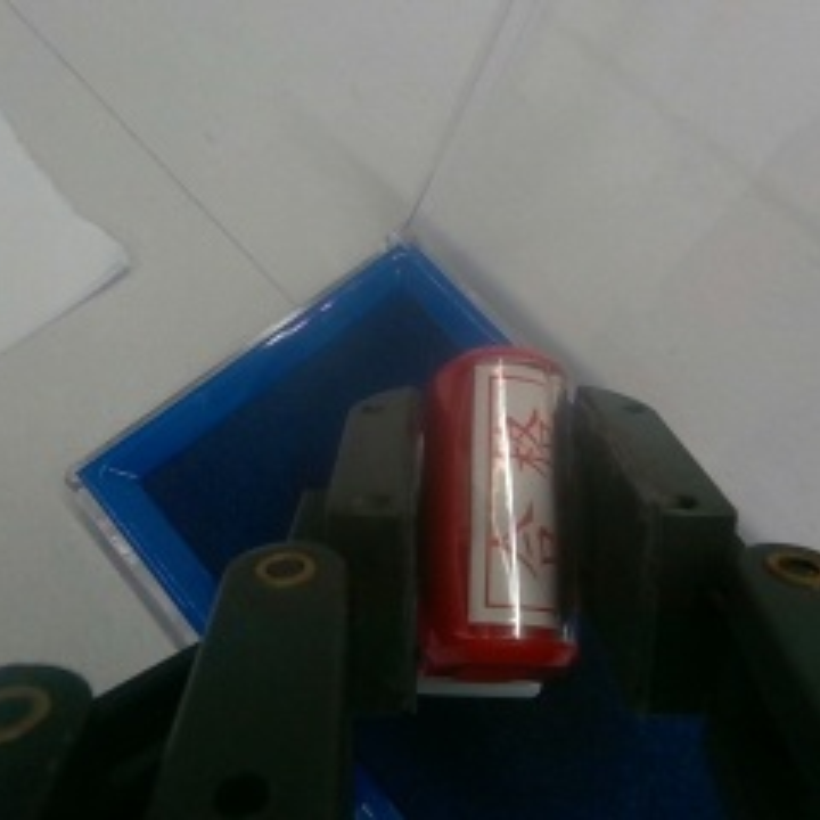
Longest visible extent of the white label?
Options: 0.6 inches | 0.3 inches | 0.2 inches | 1.3 inches
Answer: 1.3 inches
Say the depth of the white label.
Options: 1.7 inches | 0.4 inches | 3.7 inches | 0.8 inches
Answer: 3.7 inches
Roughly how far is the white label located at <517, 391> from the red cylindrical stamp located at <493, 606> in the actual scene? I need it in inches.
Answer: 1.1 inches
